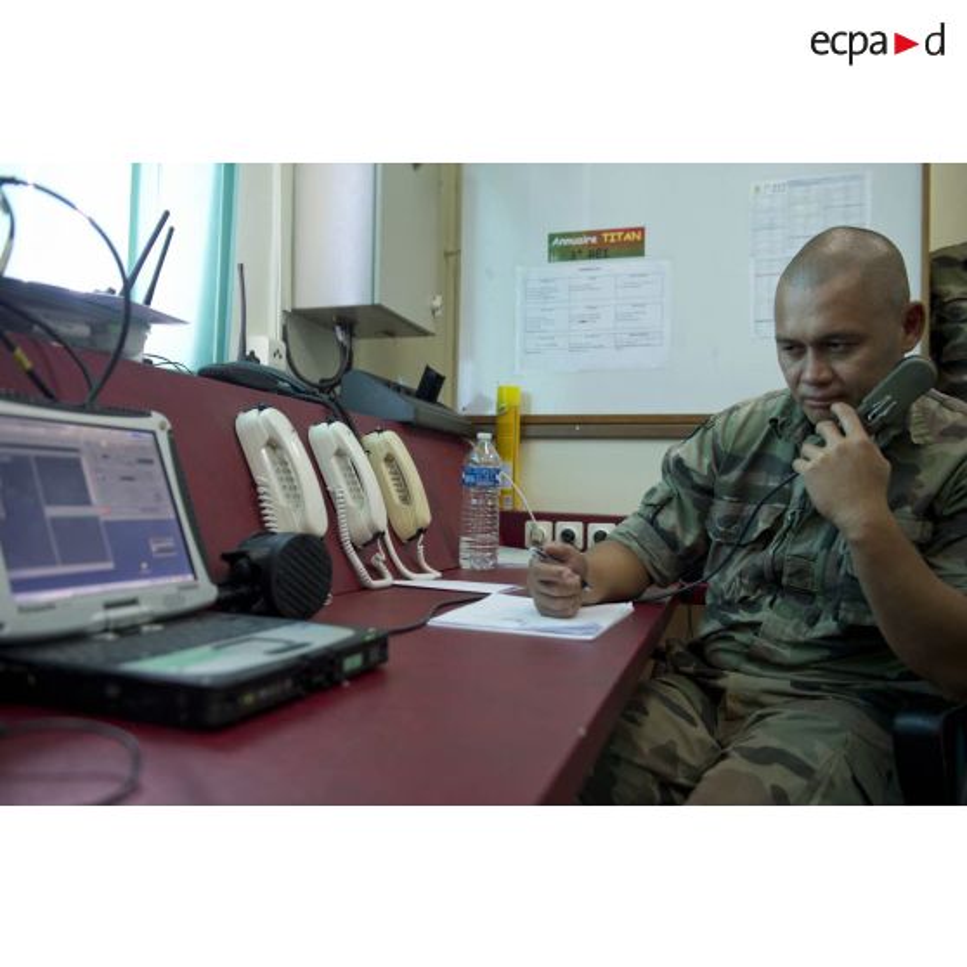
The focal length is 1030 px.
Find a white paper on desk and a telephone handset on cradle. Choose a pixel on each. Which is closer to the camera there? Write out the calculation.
White paper on desk: at (531, 617), depth ~ 128.1 cm
Telephone handset on cradle: at (352, 498), depth ~ 149.1 cm
Depths: 128.1 < 149.1
Answer: white paper on desk
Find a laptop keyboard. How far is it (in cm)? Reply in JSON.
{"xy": [153, 640], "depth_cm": 95.3}
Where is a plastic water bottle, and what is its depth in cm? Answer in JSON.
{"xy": [480, 506], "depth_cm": 198.7}
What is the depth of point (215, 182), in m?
1.759
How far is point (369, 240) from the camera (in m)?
1.954
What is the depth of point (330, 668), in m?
0.953
